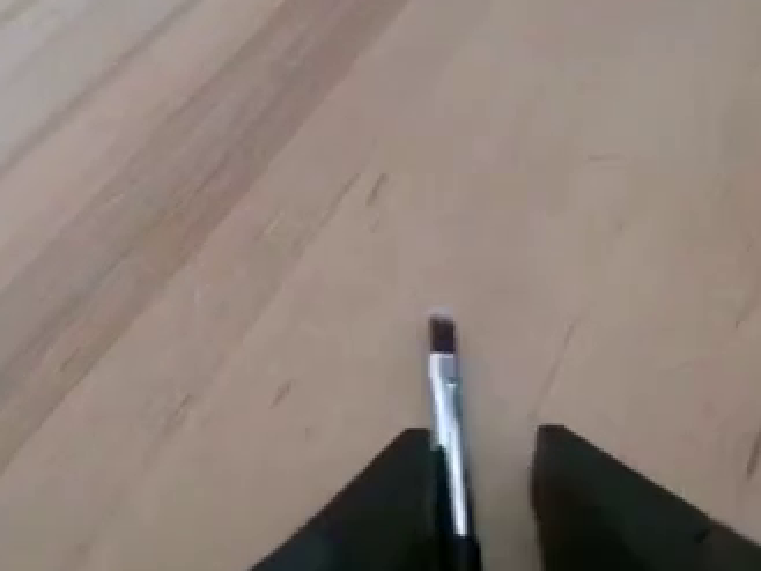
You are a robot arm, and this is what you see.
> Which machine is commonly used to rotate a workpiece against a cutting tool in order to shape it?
A lathe
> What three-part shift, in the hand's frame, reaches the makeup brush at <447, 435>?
0.7cm to the left, 0.9cm up and 0.8cm back
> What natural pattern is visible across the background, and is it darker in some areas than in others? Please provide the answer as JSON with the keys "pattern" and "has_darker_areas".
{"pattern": "grain", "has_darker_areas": true}
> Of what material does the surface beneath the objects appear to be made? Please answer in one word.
Wood
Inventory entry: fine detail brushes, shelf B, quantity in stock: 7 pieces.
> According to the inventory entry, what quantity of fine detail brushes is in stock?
There are 7 pieces in stock.
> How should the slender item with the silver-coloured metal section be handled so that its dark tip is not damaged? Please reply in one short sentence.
It should be gripped gently by its handle, without pressing on the tip.
